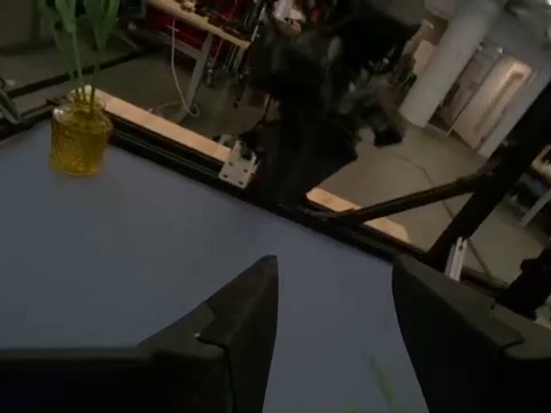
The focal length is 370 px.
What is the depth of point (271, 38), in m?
0.329
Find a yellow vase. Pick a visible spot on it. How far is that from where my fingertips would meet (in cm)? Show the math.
Where the fingertips would meet: pixel (338, 274), depth ≈ 11.0 cm
Yellow vase: pixel (80, 122), depth ≈ 48.3 cm
Ahead = object depth - fingertip depth = 48.3 - 11.0 = 37.3 cm
Right of the fingertips ≈ -30.3 cm
Down from the fingertips ≈ -13.4 cm
Distance = √(ahead² + right² + down²) = √(37.3² + (-30.3)² + (-13.4)²) = 49.9 cm
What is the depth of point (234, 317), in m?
0.068
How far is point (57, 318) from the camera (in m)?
0.341
